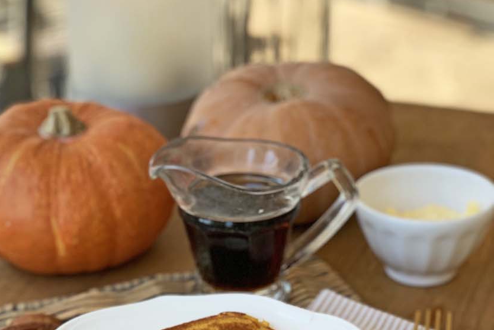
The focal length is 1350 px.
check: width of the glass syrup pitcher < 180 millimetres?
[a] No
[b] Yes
[b]
